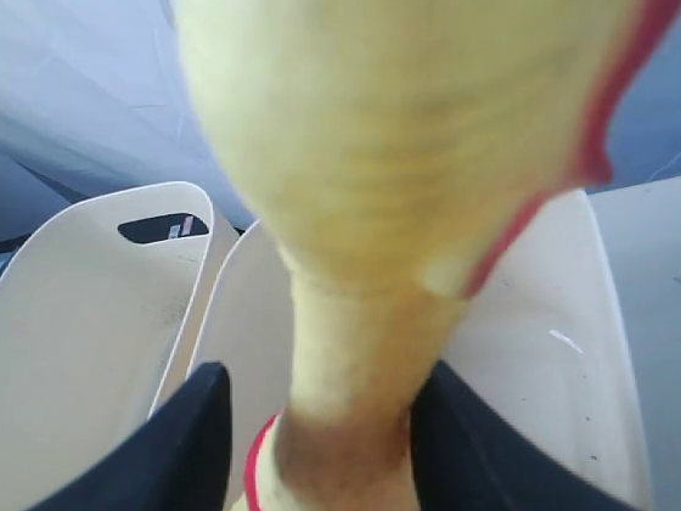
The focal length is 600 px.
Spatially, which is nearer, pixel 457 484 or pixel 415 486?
pixel 457 484

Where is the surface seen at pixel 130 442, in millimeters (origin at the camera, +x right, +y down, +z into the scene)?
(-30, 27, 86)

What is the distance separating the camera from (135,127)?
0.62 meters

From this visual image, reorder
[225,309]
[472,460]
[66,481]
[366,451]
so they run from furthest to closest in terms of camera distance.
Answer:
[66,481] → [225,309] → [366,451] → [472,460]

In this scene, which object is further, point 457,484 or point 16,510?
point 16,510

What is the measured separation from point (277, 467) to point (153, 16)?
46.1 centimetres

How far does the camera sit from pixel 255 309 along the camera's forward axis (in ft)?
1.04

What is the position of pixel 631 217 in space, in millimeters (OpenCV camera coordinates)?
(179, -24, 378)

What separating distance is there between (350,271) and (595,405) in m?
0.28

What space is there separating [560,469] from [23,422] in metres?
0.40

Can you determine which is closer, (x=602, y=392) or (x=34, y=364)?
(x=602, y=392)

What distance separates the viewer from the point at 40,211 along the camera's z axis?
3.385 ft

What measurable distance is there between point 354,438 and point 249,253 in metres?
0.22

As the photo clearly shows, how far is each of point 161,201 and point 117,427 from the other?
0.585 feet

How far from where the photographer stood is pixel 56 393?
16.35 inches

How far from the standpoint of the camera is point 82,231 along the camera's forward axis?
435mm

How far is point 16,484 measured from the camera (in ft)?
1.25

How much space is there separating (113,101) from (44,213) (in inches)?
21.36

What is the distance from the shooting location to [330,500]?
0.11 meters

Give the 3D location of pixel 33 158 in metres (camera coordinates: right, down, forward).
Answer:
(-0.443, -0.140, 0.855)

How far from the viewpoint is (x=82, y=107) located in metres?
0.61

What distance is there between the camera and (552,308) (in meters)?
0.35

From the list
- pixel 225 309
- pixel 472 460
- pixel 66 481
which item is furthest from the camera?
pixel 66 481
